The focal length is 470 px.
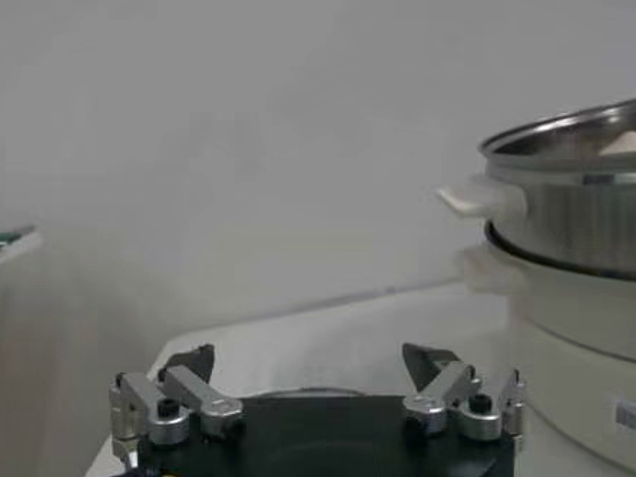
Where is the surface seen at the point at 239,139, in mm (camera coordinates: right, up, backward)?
(-108, 135, -643)

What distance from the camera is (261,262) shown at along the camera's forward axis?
68.9cm

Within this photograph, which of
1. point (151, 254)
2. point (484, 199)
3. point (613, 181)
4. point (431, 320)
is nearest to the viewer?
point (613, 181)

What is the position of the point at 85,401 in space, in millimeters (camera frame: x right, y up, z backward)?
(-385, -270, -746)

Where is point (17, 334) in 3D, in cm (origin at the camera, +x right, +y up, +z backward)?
(-47.9, -15.3, -71.3)

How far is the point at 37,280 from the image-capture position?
691 millimetres

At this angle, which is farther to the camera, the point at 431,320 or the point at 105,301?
the point at 105,301

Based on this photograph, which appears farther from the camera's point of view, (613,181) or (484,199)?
(484,199)

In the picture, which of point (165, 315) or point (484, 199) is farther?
point (165, 315)

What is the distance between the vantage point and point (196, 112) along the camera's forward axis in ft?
2.075

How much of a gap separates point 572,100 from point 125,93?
1.948 feet

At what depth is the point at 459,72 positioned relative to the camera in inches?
24.57

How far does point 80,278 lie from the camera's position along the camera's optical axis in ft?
2.267

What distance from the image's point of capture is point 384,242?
68.4 cm

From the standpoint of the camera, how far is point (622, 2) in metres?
0.603

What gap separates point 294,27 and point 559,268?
45.7 cm

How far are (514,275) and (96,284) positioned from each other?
1.952 ft

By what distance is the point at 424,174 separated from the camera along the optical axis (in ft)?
2.163

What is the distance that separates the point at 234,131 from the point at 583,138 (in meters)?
0.411

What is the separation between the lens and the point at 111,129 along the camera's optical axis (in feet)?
2.086

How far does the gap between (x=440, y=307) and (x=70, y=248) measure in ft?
1.763

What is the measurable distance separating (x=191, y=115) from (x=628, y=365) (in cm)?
55.2

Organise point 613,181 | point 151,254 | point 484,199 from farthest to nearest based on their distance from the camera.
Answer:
1. point 151,254
2. point 484,199
3. point 613,181
